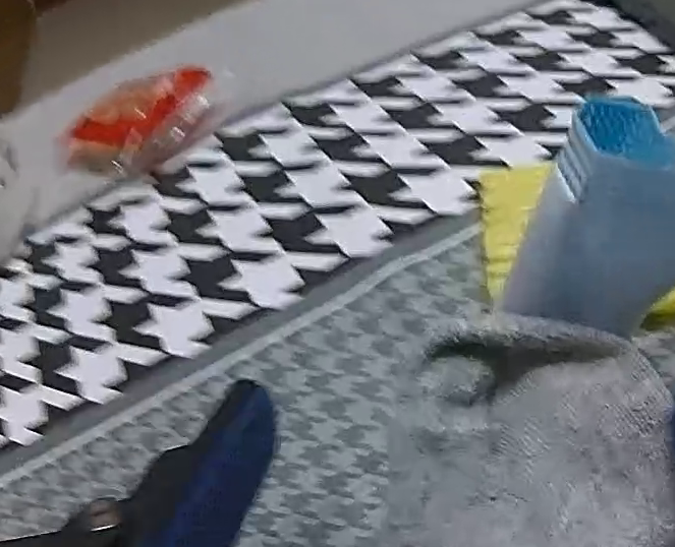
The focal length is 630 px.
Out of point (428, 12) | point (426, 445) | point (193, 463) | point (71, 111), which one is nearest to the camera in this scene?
point (193, 463)

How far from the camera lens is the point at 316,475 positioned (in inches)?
6.64

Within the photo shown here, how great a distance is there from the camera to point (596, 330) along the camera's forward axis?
122 mm

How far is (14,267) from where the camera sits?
0.887ft

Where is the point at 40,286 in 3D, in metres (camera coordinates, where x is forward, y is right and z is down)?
(0.256, -0.133, 0.008)

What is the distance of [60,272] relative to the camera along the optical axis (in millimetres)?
259

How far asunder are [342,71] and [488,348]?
0.725 ft

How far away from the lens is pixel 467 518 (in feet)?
0.383

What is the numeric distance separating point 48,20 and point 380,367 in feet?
11.966

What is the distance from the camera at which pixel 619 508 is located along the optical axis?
0.110 m

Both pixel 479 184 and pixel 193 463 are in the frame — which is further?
pixel 479 184

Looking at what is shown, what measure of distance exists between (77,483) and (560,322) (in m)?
0.156

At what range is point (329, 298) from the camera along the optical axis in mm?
211

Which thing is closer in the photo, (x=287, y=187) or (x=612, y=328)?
(x=612, y=328)

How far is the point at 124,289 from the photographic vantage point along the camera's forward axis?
240 mm

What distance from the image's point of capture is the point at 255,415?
0.345 ft

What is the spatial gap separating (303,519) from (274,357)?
0.184ft

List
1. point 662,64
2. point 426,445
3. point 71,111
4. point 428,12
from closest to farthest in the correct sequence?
point 426,445
point 662,64
point 428,12
point 71,111

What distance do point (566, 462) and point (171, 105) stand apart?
9.60 inches

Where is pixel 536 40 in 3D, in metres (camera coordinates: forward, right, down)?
(0.293, 0.099, -0.120)

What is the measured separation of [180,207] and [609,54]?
0.214 metres

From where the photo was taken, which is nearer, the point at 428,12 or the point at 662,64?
the point at 662,64

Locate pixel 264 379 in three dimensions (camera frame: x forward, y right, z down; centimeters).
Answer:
(19.5, -2.4, 3.3)
